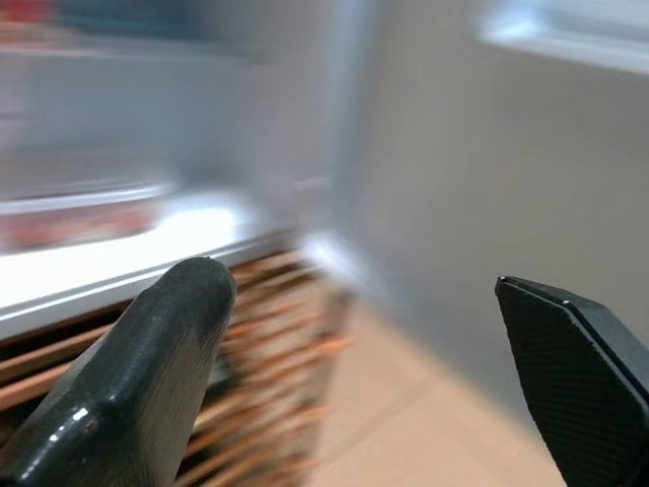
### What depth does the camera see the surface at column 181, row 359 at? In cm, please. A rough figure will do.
7 cm.

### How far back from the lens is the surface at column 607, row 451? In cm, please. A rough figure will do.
Approximately 6 cm.

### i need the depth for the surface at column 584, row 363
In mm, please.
It's roughly 71 mm from the lens.

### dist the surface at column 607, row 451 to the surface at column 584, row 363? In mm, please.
My estimate is 14 mm.

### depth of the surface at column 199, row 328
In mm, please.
Close to 77 mm.

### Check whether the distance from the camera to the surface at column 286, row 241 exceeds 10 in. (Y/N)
Y

